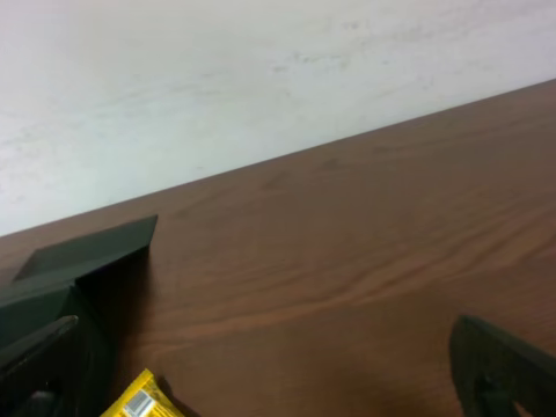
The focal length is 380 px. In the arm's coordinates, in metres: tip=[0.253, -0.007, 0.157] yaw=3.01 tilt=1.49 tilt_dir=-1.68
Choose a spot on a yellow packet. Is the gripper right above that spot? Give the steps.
Yellow packet: pixel (138, 399)
Spot straight below the gripper: below the image
Gap right in the image ≈ -0.142 m
Gap up in the image ≈ 0.105 m
Image right, in the arm's axes = (cos(yaw), sin(yaw)) = (cos(3.01), sin(3.01)) = (-0.991, 0.131)
Image up, in the arm's axes = (-sin(yaw), cos(yaw)) = (-0.131, -0.991)
Move = gap right * image right + gap up * image up = -0.142 * (-0.991, 0.131) + 0.105 * (-0.131, -0.991) = (0.127, -0.123) m
Goal = tip + move = (0.253, -0.007) + (0.127, -0.123) = (0.380, -0.130) m
Distance to move = sqrt(0.127^2 + (-0.123)^2) = 0.177 m
Lined up (within 0.02 m)? 0.177 >= 0.02, so no
